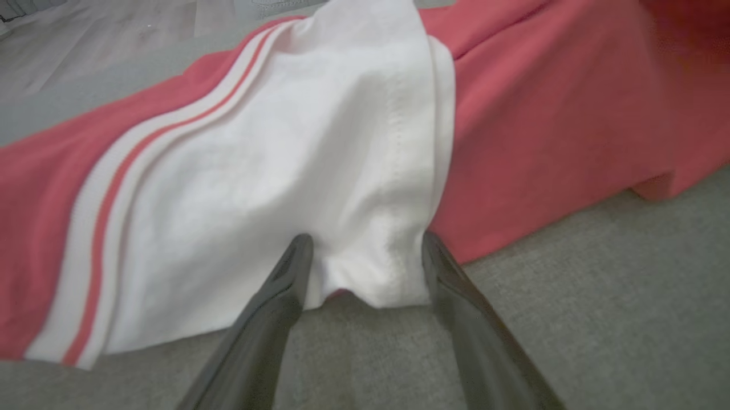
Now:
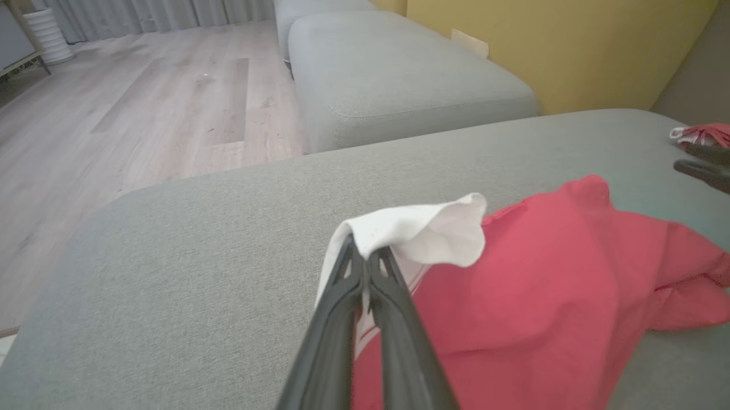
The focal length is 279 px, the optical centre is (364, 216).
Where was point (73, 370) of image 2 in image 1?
out of view
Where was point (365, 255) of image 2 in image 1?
moved
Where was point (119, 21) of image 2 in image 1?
out of view
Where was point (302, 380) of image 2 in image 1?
on the gripper
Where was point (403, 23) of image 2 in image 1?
out of view
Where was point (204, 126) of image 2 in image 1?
hidden
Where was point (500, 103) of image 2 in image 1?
out of view
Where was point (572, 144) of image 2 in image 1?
out of view
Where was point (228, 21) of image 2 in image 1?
out of view
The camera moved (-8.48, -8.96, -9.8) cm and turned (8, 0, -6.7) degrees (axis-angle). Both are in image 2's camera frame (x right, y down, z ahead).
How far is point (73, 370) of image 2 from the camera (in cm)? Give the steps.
In image 1: out of view, so can't triangulate
Depth by eye ~ 21.2 cm
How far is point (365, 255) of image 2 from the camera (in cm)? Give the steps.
In image 1: it moved, so can't triangulate
Depth by eye ~ 8.8 cm
